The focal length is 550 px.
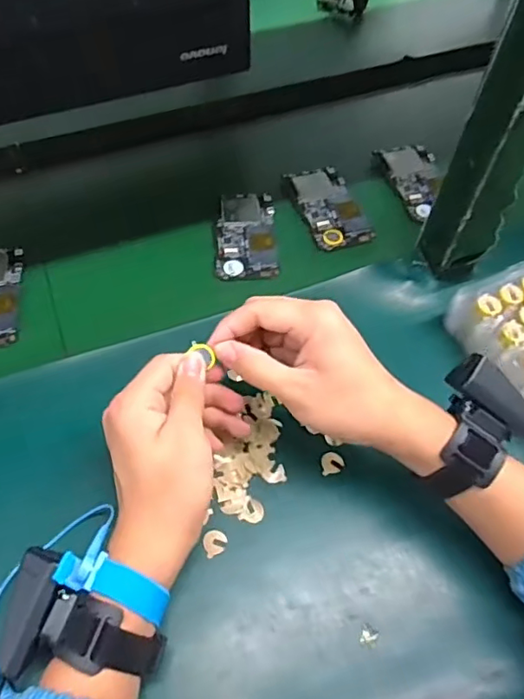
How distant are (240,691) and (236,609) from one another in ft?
0.161

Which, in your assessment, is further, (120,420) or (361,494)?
(361,494)

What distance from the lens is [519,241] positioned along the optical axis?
66.7 cm

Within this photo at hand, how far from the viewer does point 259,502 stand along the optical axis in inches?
16.83

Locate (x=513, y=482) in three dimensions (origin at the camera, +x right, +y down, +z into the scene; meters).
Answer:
(0.158, 0.084, 0.363)

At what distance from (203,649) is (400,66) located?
2.565 ft

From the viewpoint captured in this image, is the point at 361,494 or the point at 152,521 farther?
the point at 361,494

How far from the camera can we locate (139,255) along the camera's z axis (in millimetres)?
577

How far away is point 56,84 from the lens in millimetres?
562

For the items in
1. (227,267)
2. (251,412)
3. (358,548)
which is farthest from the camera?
(227,267)

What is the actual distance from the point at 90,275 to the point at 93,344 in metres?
0.088

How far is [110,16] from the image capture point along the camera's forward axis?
0.557 metres

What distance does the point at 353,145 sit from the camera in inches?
34.48

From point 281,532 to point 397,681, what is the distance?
0.120 m

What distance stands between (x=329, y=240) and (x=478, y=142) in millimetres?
185

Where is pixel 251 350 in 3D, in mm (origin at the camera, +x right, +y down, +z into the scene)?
(-8, 1, 381)

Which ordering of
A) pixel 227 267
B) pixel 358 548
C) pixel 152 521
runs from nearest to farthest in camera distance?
pixel 152 521
pixel 358 548
pixel 227 267

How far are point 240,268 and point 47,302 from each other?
0.195 m

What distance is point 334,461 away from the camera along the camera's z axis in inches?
17.70

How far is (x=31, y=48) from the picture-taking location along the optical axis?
21.04 inches

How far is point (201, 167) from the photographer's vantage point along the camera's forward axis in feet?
3.034

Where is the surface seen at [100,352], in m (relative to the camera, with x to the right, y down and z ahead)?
(-0.147, 0.003, 0.498)

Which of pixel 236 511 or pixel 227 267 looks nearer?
pixel 236 511
